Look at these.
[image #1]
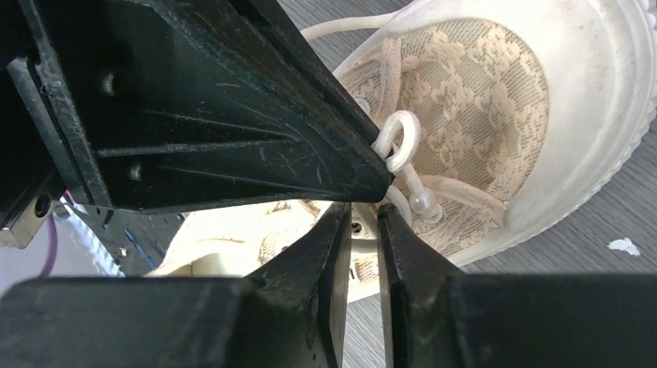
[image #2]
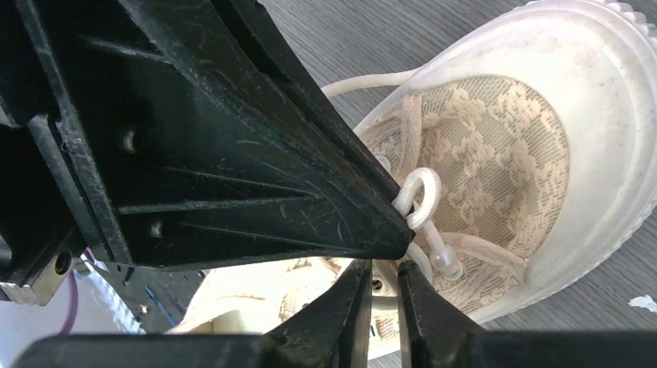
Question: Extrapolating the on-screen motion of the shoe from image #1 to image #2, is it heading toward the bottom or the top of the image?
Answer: The bottom.

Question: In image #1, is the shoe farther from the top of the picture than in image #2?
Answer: No.

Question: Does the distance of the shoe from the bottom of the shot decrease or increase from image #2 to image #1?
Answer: Increase.

